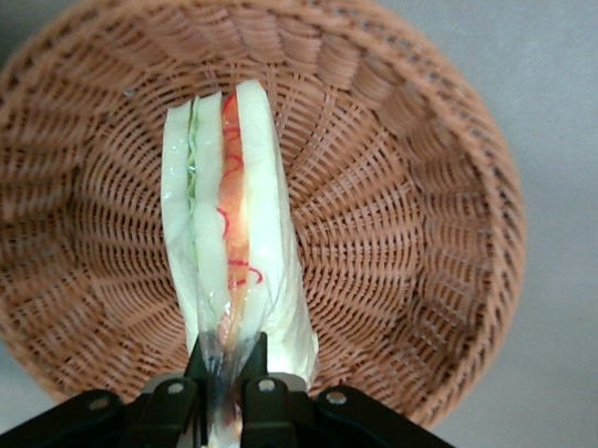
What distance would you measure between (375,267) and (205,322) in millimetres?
135

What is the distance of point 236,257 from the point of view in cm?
15.8

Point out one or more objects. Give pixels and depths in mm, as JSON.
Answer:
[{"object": "round wicker basket", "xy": [404, 142], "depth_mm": 230}, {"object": "sandwich", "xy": [229, 232], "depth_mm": 161}]

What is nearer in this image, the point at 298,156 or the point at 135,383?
the point at 298,156

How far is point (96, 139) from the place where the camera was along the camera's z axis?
0.801ft

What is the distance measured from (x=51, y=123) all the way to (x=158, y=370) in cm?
17.9

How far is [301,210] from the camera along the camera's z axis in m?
0.249

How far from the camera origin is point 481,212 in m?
0.209

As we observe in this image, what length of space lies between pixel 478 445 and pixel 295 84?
30.5 centimetres

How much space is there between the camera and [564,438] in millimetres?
332

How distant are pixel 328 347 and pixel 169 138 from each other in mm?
176

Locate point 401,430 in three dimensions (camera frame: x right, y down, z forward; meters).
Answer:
(0.023, 0.047, 0.099)

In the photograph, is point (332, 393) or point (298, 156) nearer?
point (332, 393)

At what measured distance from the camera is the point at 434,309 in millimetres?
259

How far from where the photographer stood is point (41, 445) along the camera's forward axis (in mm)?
91

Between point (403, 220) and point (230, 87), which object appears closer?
point (230, 87)

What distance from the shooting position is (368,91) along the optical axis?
0.702ft

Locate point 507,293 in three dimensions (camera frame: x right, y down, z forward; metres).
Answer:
(0.105, 0.035, 0.219)
